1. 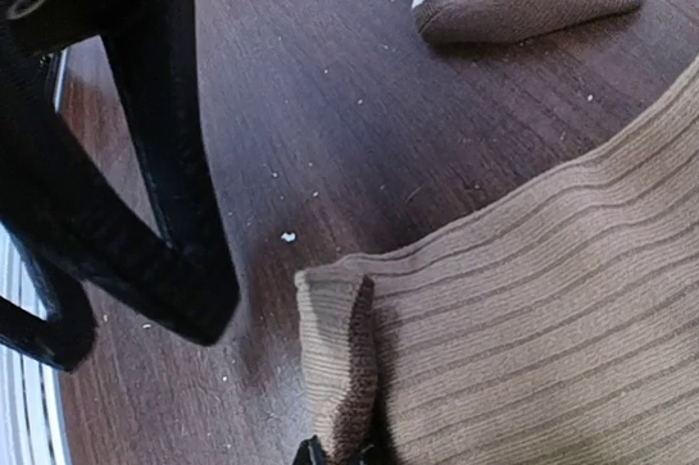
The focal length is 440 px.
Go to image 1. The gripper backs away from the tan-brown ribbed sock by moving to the left.
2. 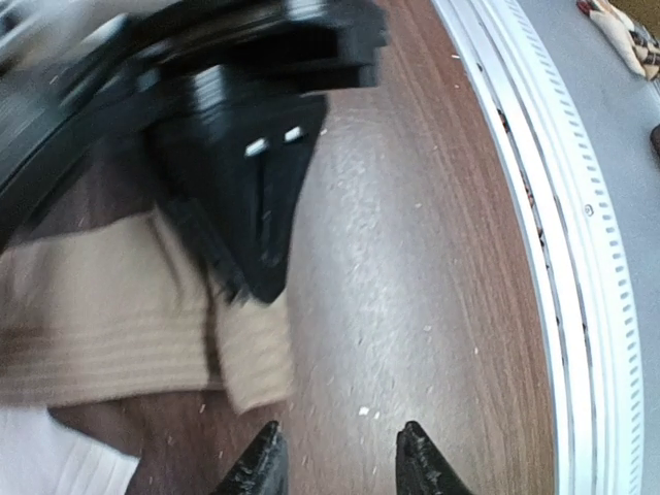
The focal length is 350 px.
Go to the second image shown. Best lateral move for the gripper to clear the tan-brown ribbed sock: right.
